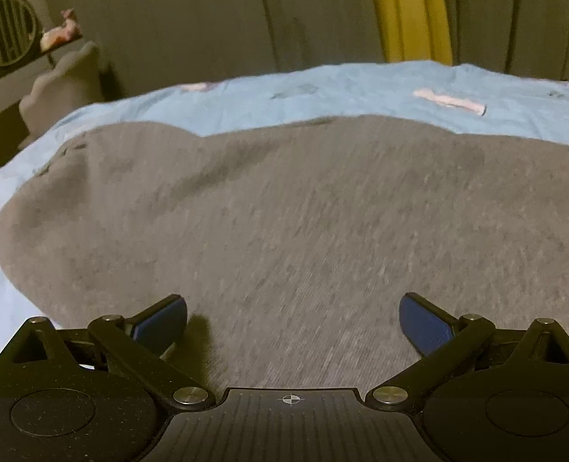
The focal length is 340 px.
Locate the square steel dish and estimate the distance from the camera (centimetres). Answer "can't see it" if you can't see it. can't see it
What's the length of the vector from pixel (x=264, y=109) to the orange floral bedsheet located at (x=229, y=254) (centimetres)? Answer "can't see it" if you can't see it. can't see it
camera-to-pixel (x=443, y=217) minus camera-to-pixel (x=269, y=345) (centimetres)? roughly 3.2 cm
What's the depth of the light blue bedsheet located at (x=334, y=88) in this frame (centimetres)? Answer "can't see it" if you can't see it. roughly 36.8 cm
